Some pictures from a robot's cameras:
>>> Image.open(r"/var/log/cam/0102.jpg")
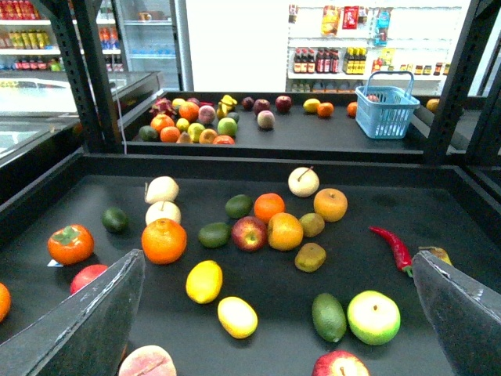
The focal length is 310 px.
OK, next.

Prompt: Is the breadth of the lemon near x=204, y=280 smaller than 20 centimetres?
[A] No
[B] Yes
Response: [B] Yes

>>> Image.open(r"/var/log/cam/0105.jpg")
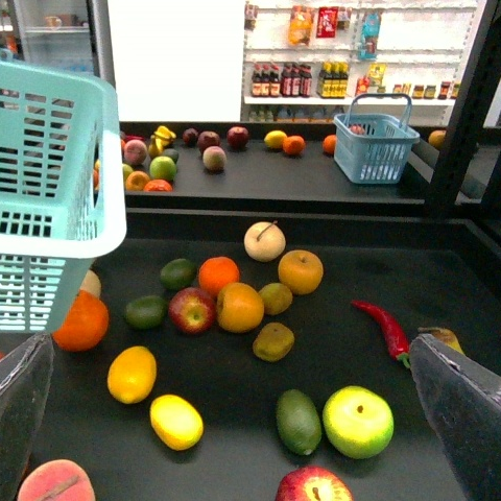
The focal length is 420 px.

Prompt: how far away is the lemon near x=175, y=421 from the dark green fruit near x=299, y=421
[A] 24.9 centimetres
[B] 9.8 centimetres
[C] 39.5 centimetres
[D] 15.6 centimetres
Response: [D] 15.6 centimetres

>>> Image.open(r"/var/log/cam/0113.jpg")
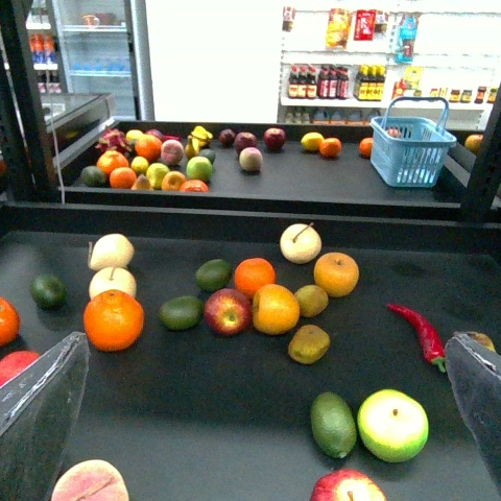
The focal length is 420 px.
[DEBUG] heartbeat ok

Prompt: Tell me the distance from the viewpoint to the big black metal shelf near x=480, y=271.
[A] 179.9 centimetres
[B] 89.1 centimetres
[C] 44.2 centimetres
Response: [B] 89.1 centimetres

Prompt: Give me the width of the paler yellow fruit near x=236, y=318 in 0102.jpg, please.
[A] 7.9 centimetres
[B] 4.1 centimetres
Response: [A] 7.9 centimetres

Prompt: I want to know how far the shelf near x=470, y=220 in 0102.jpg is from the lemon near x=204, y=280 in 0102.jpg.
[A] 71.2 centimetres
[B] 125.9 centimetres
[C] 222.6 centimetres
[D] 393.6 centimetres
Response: [A] 71.2 centimetres

